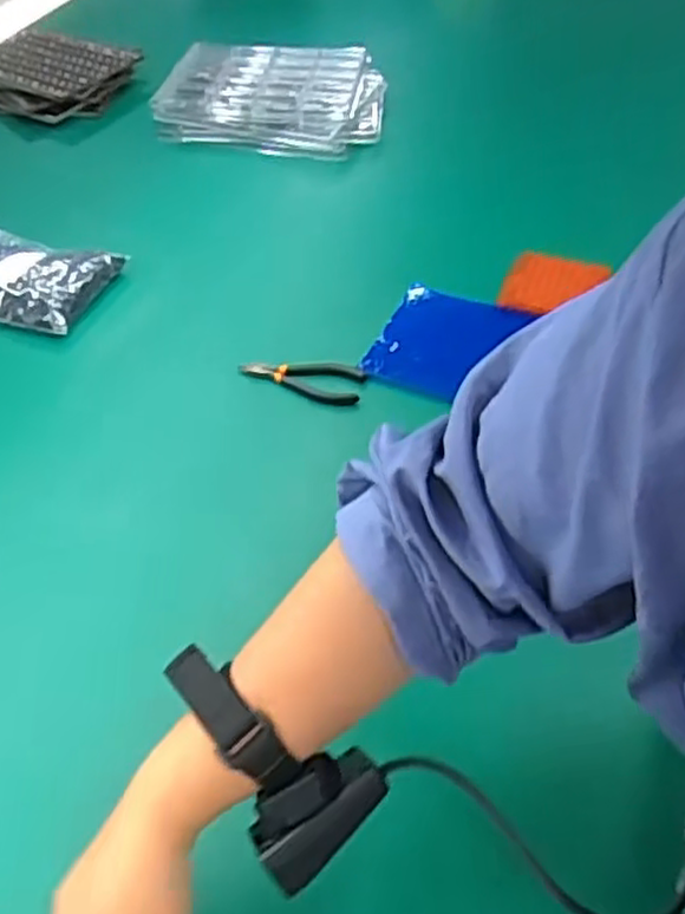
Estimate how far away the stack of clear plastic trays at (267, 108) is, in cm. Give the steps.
Endpoints: (150, 99), (384, 103)
Physical span ~ 33.0 cm
Span in the image = sqrt((384 - 150)**2 + (103 - 99)**2) = 234 px
Focal length ~ 830 px
Distance = focal length * physical span / span in the image = 830 * 33.0 / 234 = 117.1 cm
